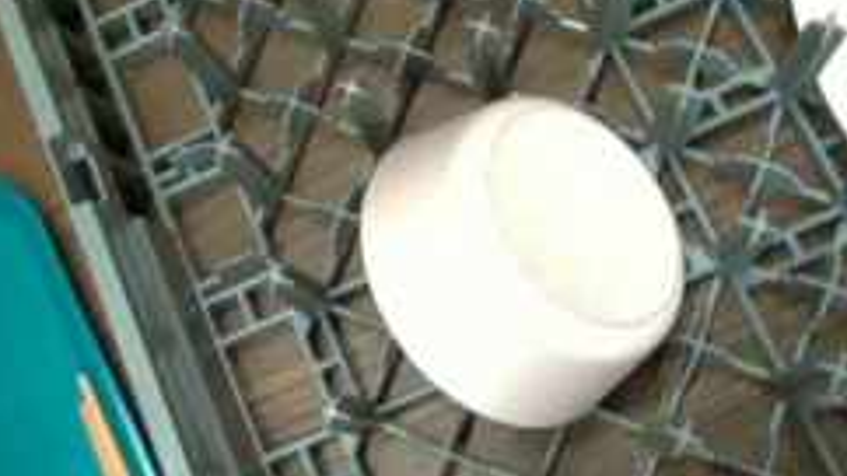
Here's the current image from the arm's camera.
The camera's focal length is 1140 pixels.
I'm curious how wide the white cup @ (x=523, y=246) is. Use mm. Digits only. Answer: 110
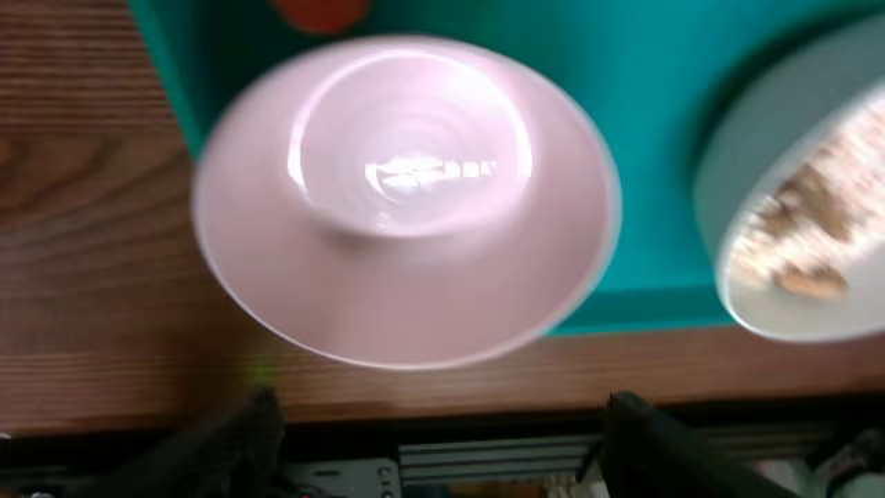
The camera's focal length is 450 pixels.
I'm curious how wide the bowl @ (x=407, y=188) is. Use mm. Digits only. Answer: 114
